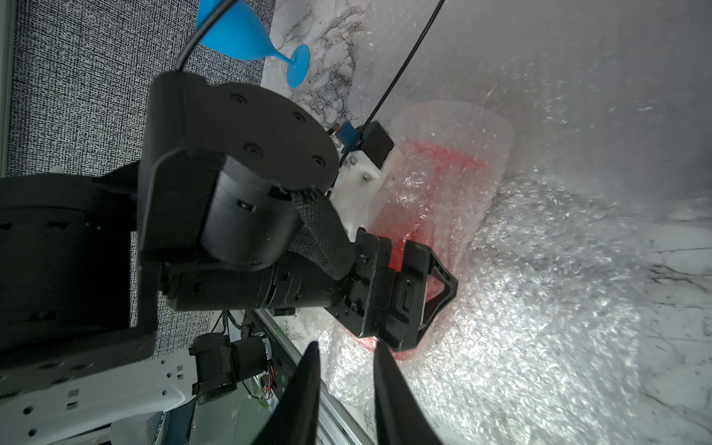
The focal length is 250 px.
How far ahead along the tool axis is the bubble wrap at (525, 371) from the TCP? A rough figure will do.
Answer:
Estimated 0.07 metres.
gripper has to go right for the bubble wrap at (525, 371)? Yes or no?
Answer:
Yes.
